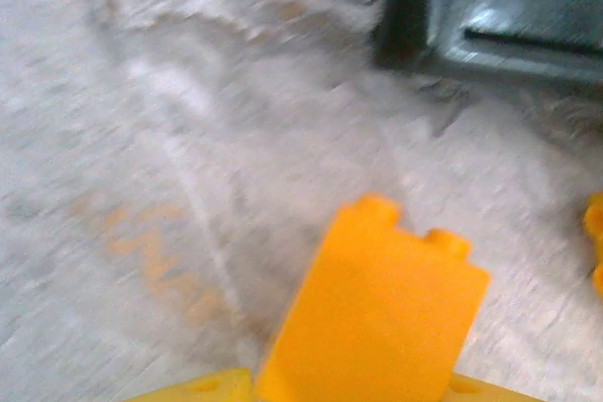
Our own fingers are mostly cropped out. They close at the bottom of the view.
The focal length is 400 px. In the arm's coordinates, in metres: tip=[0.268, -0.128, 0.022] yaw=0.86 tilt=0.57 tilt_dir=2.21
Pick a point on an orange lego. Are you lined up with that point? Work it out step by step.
Orange lego: pixel (360, 362)
Spot straight below the gripper: (333, 390)
Gap right in the picture ≈ 0.002 m
Gap up in the picture ≈ 0.011 m
Picture right, in the arm's axes = (cos(yaw), sin(yaw)) = (cos(0.86), sin(0.86)) = (0.652, 0.758)
Picture up, in the arm's axes = (-sin(yaw), cos(yaw)) = (-0.758, 0.652)
Move = gap right * picture right + gap up * picture up = 0.002 * (0.652, 0.758) + 0.011 * (-0.758, 0.652) = (-0.007, 0.009) m
New position = tip + move = (0.268, -0.128) + (-0.007, 0.009) = (0.261, -0.119) m
Length of the move = sqrt((-0.007)^2 + 0.009^2) = 0.011 m
Lined up (within 0.02 m)? 0.011 < 0.02, so yes
